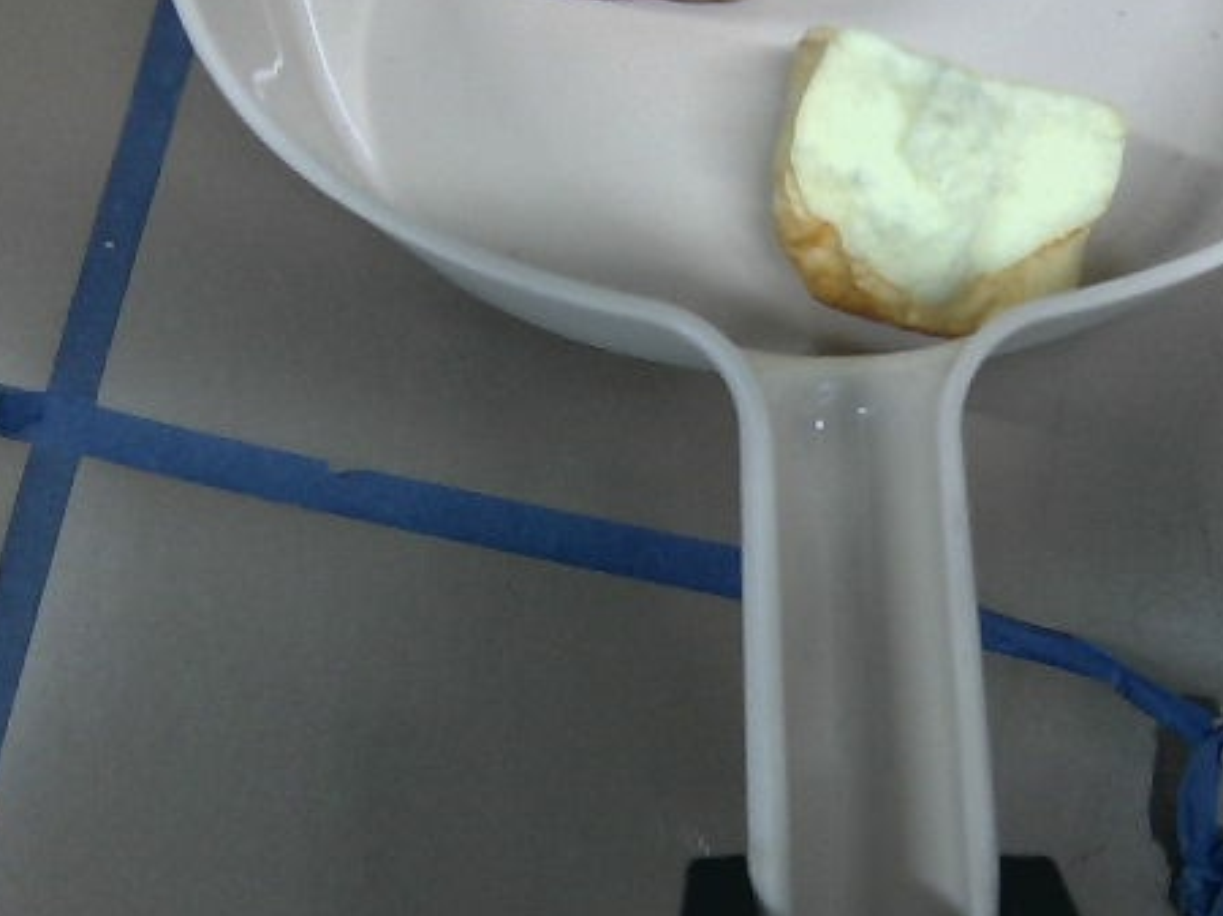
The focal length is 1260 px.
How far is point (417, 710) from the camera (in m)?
0.237
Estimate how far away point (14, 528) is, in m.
0.241
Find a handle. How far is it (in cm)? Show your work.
Position in the image: (876, 854)
Edge pixels: (748, 752), (986, 739)
Size in pixels = sqrt((986 - 748)**2 + (752 - 739)**2) = 238 px
True size ~ 2.8 cm
Distance from the camera = focal length * true size / size in pixels = 1260 * 2.8 / 238 = 14.8 cm
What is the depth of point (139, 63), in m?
0.253
